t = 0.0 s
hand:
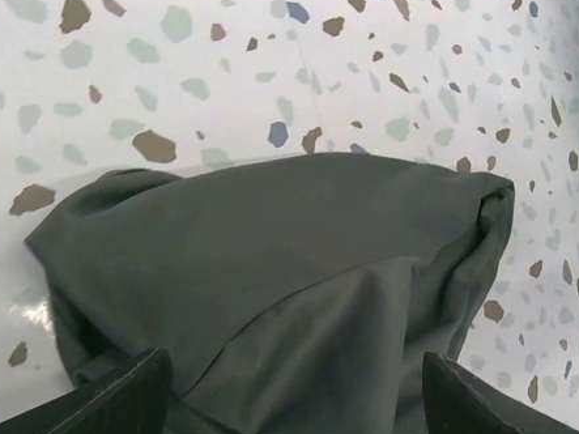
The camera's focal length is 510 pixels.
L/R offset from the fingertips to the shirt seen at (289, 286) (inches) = left by 0.3
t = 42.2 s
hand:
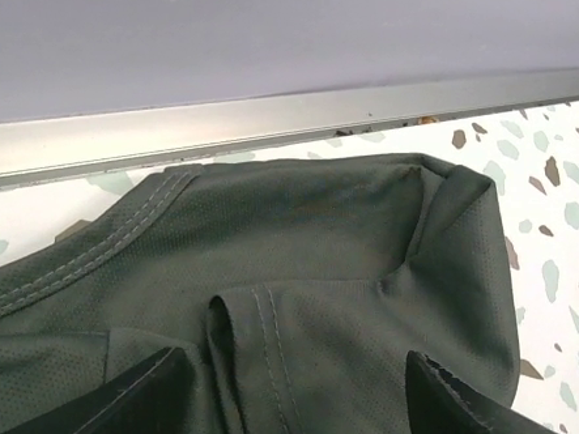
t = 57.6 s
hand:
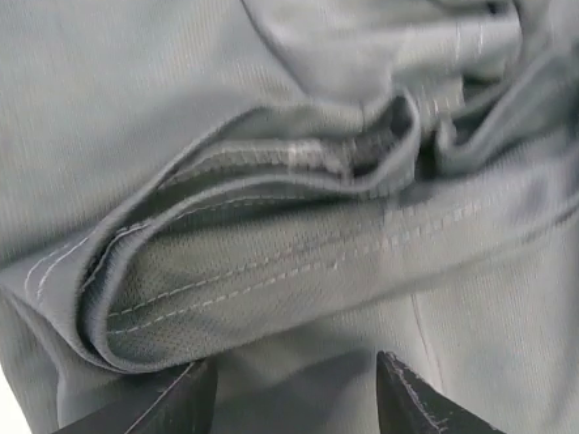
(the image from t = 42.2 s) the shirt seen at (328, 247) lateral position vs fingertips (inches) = right by 0.4
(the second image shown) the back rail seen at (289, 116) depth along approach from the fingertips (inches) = 5.0
